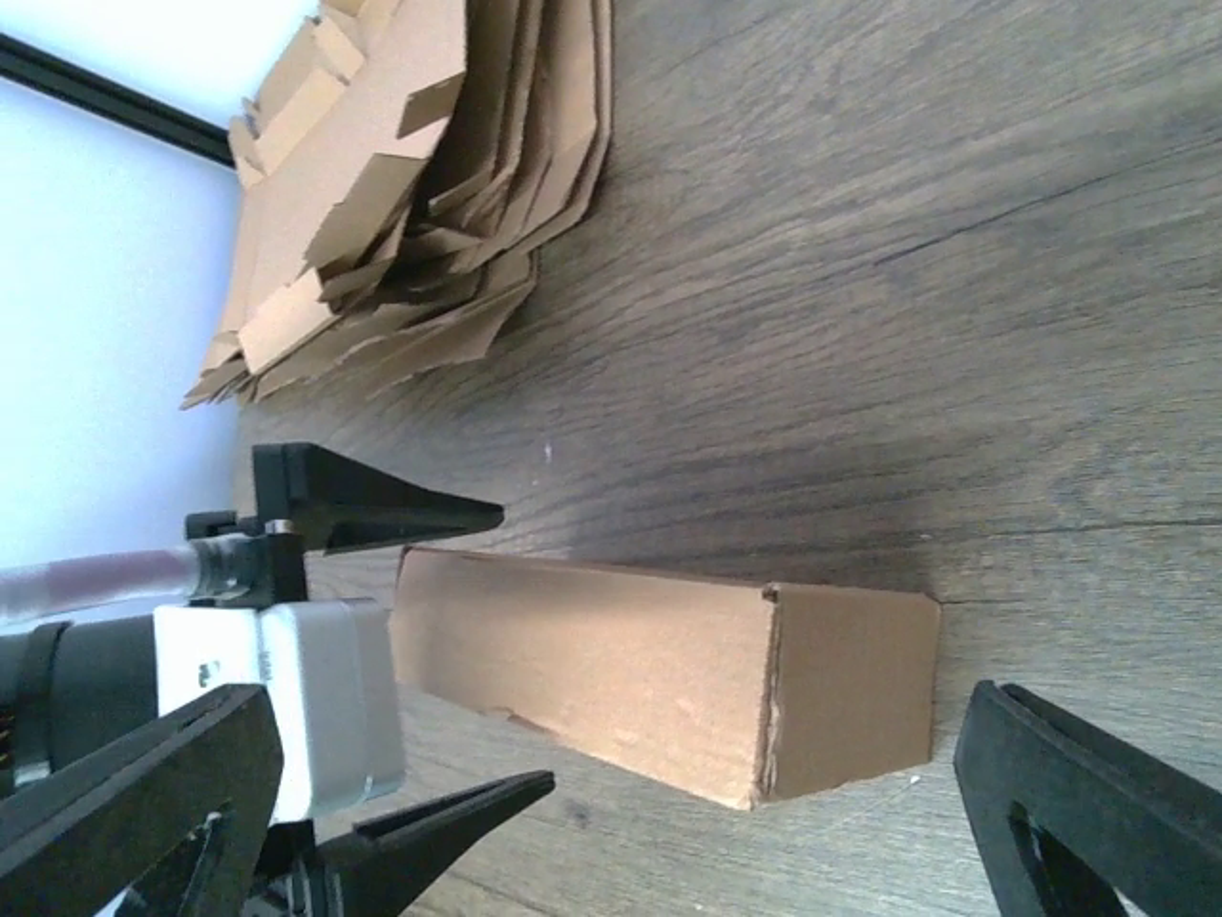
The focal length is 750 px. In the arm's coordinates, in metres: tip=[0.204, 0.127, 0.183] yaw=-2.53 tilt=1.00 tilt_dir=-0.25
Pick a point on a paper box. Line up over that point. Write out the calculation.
Paper box: at (745, 696)
Going straight down, the gripper lands at: (1050, 686)
Offset right in the image: about -0.040 m
Offset up in the image: about -0.001 m
Image right, in the arm's axes = (cos(yaw), sin(yaw)) = (cos(-2.53), sin(-2.53)) = (-0.819, -0.574)
Image up, in the arm's axes = (-sin(yaw), cos(yaw)) = (0.574, -0.819)
Move = offset right * image right + offset up * image up = -0.040 * (-0.819, -0.574) + (-0.001) * (0.574, -0.819) = (0.032, 0.024) m
Target = tip + move = (0.204, 0.127) + (0.032, 0.024) = (0.236, 0.151) m
Length of the move = sqrt(0.032^2 + 0.024^2) = 0.040 m
Already lined up (within 0.02 m)? 0.040 >= 0.02, so no
